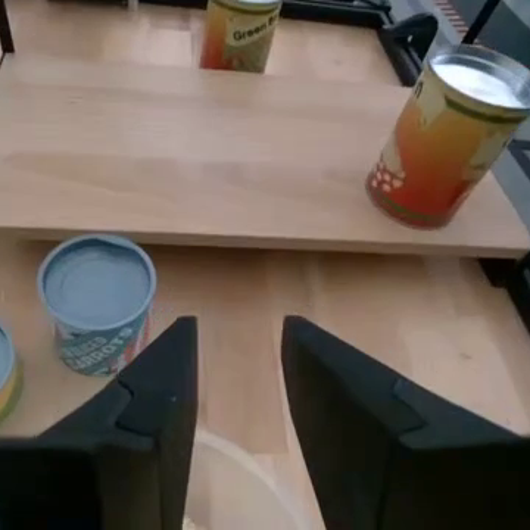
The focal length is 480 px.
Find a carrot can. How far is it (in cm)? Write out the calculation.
Position in the image: (231, 36)
Edge pixels: (205, 31), (271, 36)
Apparent size = sqrt((271 - 205)^2 + (36 - 31)^2) = 66 px
True size: about 6.0 cm
Distance = focal length * true size / apparent size = 480 * 6.0 / 66 = 43.6 cm
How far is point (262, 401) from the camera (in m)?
0.29
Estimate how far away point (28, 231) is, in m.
0.30
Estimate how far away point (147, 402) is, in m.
0.07
